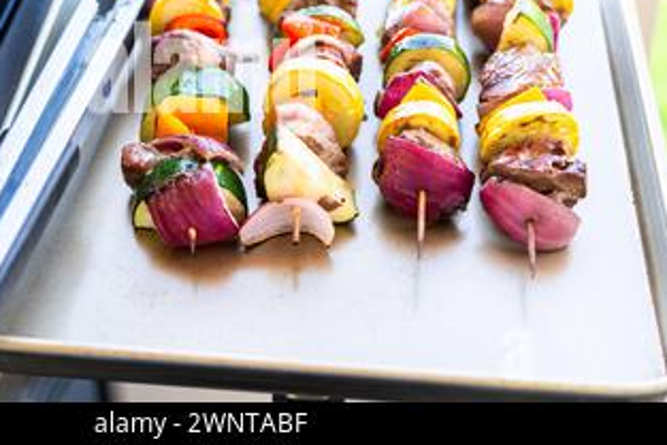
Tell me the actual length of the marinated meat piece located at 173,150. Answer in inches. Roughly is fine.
2 in
